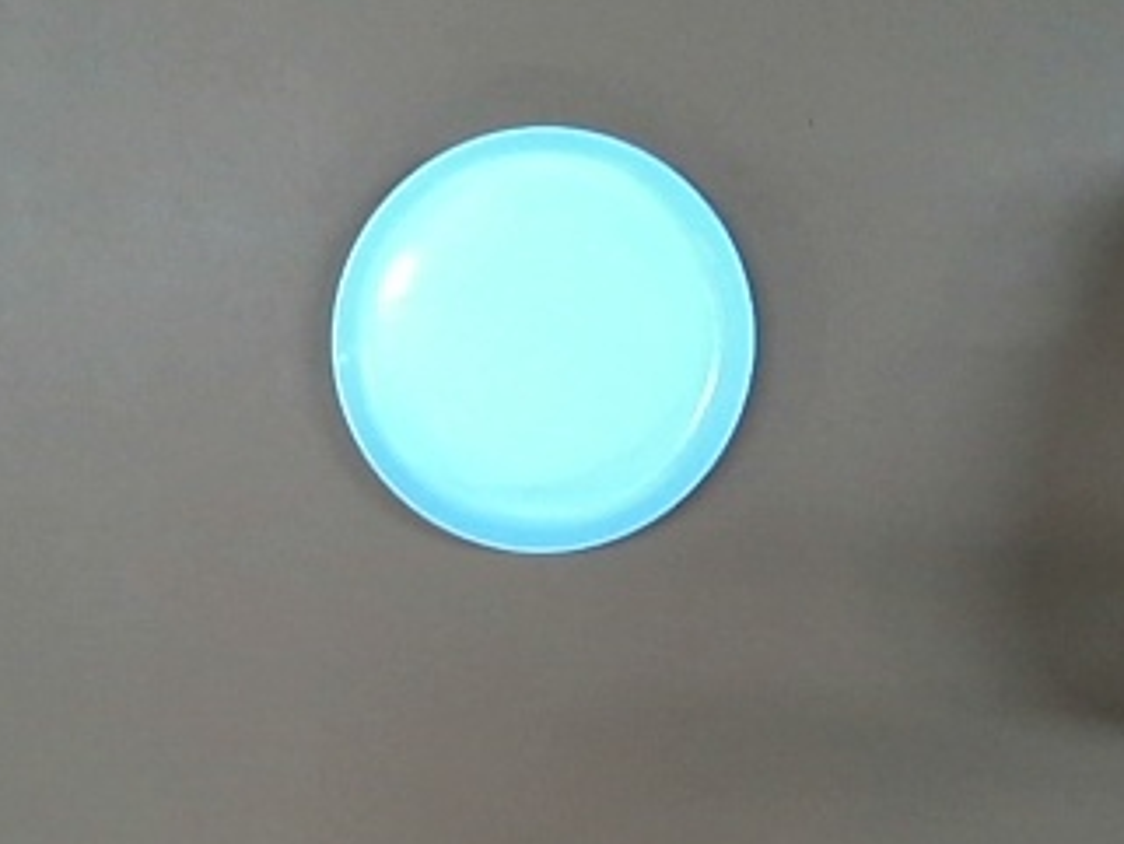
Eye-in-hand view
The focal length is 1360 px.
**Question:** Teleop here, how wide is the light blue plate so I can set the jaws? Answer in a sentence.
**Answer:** From the image, the width of the light blue plate is estimated at 0.19 m.

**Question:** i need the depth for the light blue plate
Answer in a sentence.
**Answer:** Measured from the camera, the light blue plate is 0.61 m away.

